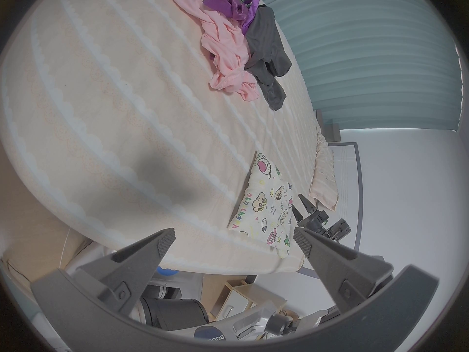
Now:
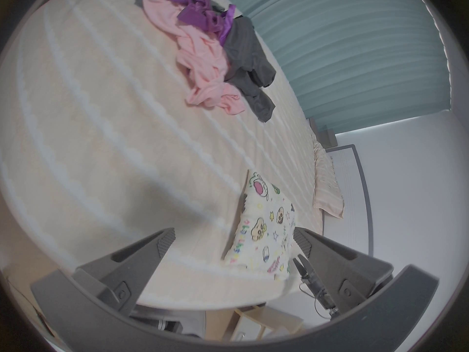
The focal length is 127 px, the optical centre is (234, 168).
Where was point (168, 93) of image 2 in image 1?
[194, 76]
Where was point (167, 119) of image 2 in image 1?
[193, 100]
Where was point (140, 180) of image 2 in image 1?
[170, 153]
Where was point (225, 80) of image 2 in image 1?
[245, 69]
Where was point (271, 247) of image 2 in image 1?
[269, 219]
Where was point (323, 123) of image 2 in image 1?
[329, 116]
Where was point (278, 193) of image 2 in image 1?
[279, 174]
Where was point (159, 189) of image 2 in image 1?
[185, 162]
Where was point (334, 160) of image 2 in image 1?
[335, 154]
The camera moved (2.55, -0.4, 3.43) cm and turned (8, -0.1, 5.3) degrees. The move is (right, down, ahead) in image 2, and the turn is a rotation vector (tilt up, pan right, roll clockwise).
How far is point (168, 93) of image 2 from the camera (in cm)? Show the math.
Match in image 1: (194, 76)
Lens distortion: too large to triangulate
Estimated depth ≈ 17.9 cm
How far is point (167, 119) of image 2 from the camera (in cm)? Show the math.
Match in image 1: (193, 100)
Lens distortion: too large to triangulate
Estimated depth ≈ 17.5 cm
